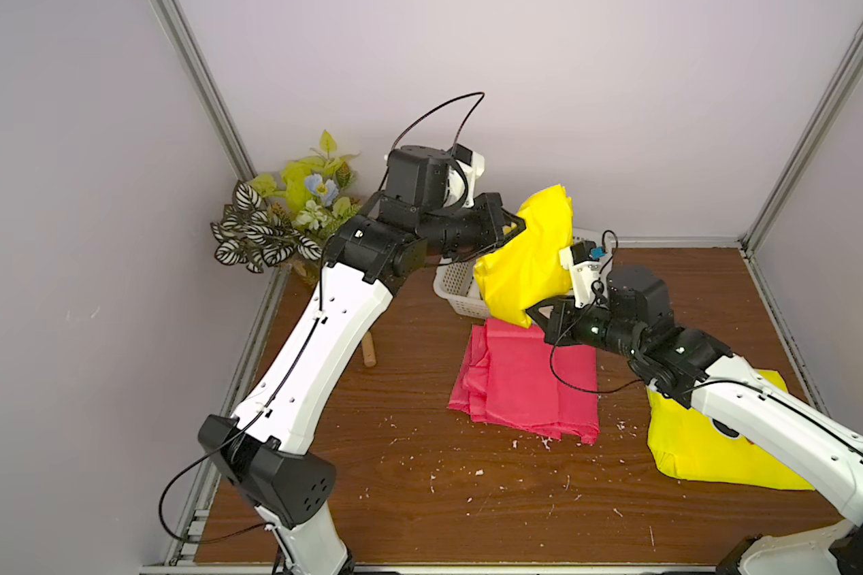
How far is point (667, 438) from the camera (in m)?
0.899
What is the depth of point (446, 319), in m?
1.092
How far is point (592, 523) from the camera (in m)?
0.820
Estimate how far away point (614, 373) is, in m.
1.000
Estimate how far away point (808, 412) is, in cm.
48.1
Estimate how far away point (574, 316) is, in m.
0.672
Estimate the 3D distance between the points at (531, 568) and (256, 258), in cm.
71.0
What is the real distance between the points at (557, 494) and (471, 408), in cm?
21.4
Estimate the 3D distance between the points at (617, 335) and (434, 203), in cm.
28.4
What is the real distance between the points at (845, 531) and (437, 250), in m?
0.527
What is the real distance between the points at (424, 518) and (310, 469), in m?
0.375
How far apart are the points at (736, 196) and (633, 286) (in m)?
0.733
